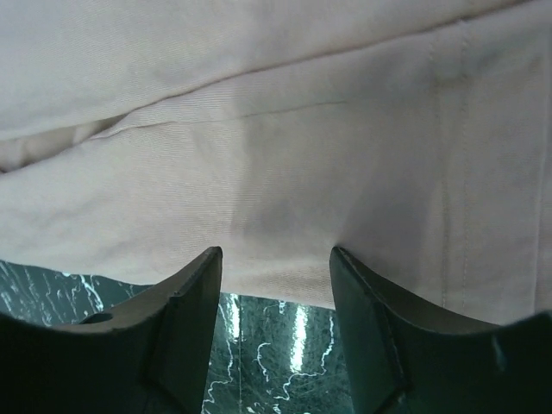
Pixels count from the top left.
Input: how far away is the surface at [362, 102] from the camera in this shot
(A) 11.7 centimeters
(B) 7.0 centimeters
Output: A
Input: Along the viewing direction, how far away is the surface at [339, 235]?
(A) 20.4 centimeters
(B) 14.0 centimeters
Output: B
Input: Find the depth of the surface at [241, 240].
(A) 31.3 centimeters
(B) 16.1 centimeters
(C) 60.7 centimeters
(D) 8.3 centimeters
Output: B
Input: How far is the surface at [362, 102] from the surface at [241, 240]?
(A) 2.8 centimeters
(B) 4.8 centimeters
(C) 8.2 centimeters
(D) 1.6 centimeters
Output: C
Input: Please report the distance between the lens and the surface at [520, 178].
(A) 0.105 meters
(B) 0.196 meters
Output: A
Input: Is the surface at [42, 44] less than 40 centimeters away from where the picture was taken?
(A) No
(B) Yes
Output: B
